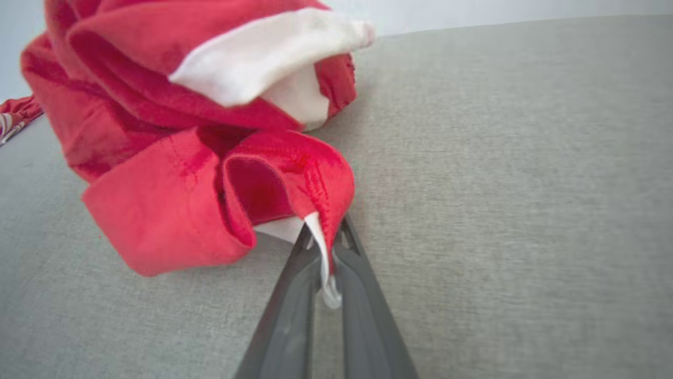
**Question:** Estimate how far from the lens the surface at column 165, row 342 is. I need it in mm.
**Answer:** 119 mm

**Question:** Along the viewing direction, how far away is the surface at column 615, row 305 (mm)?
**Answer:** 93 mm

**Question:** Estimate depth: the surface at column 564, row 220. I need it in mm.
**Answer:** 114 mm

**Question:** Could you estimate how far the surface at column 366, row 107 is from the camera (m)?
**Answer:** 0.193 m

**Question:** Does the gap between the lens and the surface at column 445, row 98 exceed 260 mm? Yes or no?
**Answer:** No

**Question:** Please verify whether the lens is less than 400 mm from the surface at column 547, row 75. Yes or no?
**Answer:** Yes

